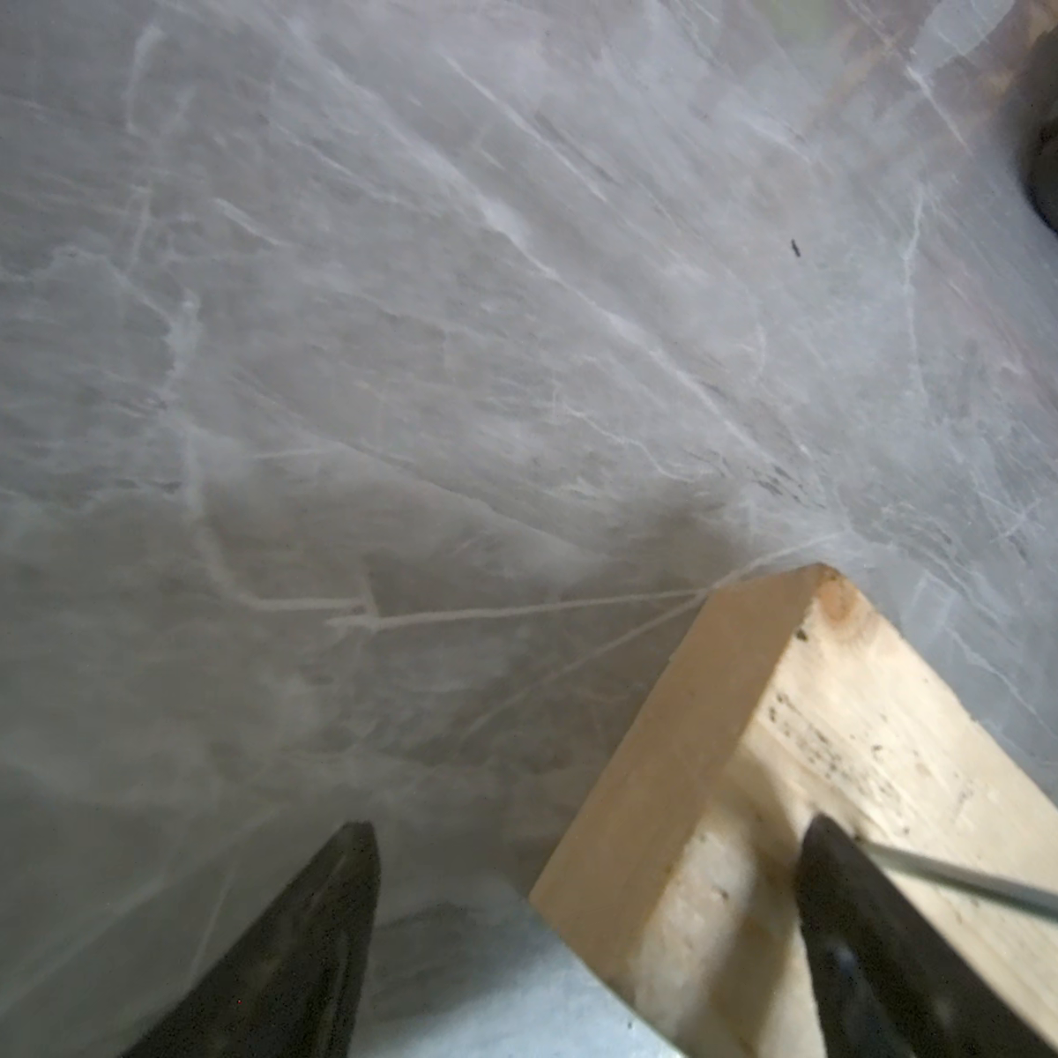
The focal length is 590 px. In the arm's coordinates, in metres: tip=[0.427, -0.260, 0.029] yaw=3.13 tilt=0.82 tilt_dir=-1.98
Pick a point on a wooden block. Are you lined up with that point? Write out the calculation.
Wooden block: pixel (800, 718)
Where the gripper would land if it went straight down: (528, 824)
Offset right in the image: about 0.037 m
Offset up in the image: about 0.020 m
Image right, in the arm's axes = (cos(yaw), sin(yaw)) = (cos(3.13), sin(3.13)) = (-1.000, 0.012)
Image up, in the arm's axes = (-sin(yaw), cos(yaw)) = (-0.012, -1.000)
Move = offset right * image right + offset up * image up = 0.037 * (-1.000, 0.012) + 0.020 * (-0.012, -1.000) = (-0.037, -0.020) m
Goal = tip + move = (0.427, -0.260) + (-0.037, -0.020) = (0.390, -0.280) m
Length of the move = sqrt((-0.037)^2 + (-0.020)^2) = 0.042 m
Lined up (within 0.02 m)? 0.042 >= 0.02, so no
